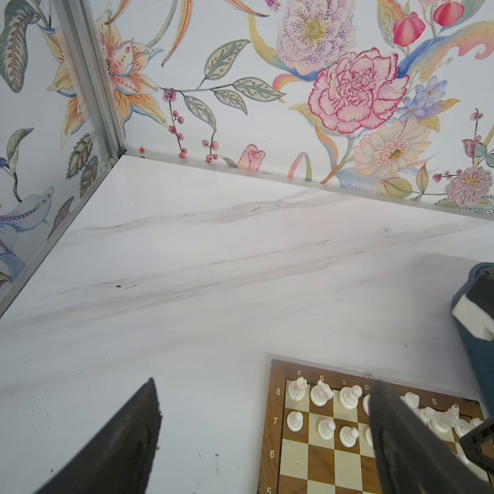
The gripper should point straight at the square wooden chessboard @ column 306, row 464. How far must it move in each in-plane direction, in centimeters? Return JSON. Count left and down as positive.
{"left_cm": -4.0, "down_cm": 20.1}
Compute the distance along the gripper's forward axis from the finger tips to the square wooden chessboard @ column 306, row 464. Use centimeters. Return JSON.
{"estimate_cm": 8.1}
